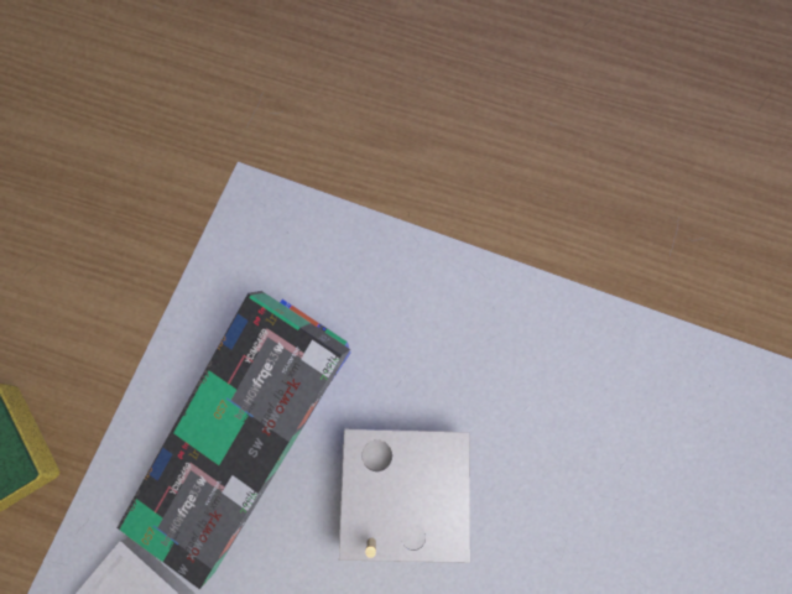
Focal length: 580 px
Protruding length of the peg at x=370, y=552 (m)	0.03
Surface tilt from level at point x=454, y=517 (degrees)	0
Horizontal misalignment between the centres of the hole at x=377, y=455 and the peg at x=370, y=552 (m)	0.05
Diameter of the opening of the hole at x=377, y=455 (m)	0.02
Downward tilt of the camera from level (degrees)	76
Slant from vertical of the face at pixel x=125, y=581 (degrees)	90
